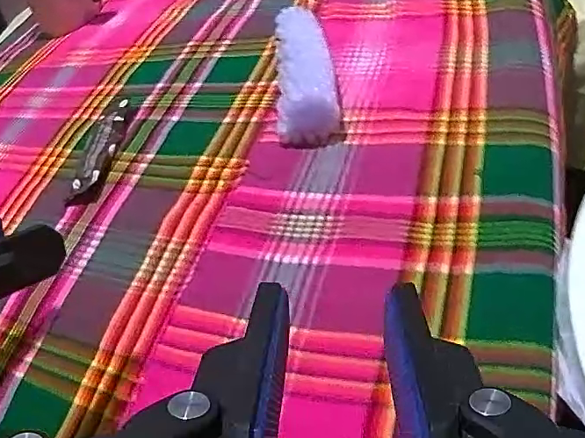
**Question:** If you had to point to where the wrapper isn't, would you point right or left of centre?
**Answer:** right

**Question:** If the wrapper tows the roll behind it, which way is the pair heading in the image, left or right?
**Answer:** left

